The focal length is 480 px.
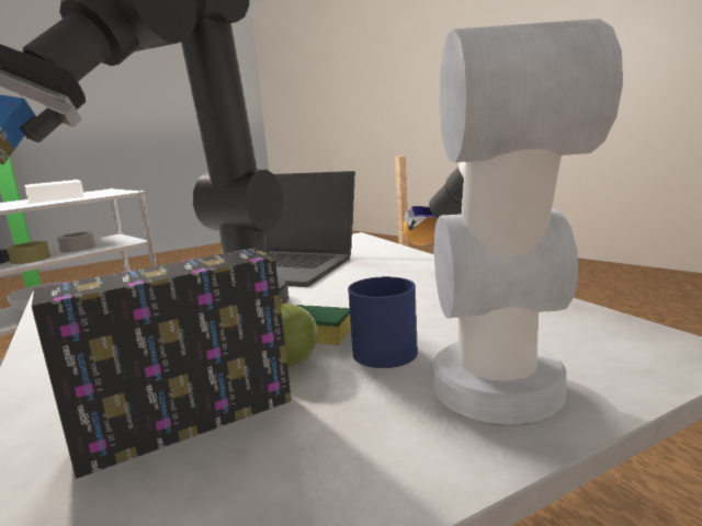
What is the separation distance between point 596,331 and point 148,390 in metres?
0.570

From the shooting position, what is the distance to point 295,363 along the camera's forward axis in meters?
0.604

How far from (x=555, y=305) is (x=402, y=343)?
0.198 m

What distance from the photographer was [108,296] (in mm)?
421

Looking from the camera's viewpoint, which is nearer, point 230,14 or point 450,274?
point 450,274

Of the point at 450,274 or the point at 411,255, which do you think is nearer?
the point at 450,274

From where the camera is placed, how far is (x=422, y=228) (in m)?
0.958

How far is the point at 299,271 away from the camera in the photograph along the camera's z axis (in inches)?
39.99

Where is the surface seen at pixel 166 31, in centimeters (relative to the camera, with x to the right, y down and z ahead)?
(-21.6, -27.2, 56.2)

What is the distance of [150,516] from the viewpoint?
387 mm

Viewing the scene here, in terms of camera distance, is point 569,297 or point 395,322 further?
point 395,322

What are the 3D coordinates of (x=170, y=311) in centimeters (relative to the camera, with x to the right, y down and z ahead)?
(-17.0, 4.6, 45.1)

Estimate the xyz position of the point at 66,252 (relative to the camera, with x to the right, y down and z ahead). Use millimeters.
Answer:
(-938, -34, 1580)

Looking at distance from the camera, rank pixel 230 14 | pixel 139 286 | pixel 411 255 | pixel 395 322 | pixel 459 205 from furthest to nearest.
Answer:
pixel 411 255 → pixel 459 205 → pixel 230 14 → pixel 395 322 → pixel 139 286

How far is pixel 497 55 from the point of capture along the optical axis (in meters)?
0.352

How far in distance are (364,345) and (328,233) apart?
1.890 feet

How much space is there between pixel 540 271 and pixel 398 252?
0.721 meters

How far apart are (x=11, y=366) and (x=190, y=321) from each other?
40.4cm

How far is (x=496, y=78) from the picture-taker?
0.351 m

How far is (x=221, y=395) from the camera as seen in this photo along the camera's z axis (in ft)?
1.621

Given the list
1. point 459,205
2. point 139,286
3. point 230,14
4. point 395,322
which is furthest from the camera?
point 459,205

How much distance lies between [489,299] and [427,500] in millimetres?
184

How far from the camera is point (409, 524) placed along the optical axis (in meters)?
0.361
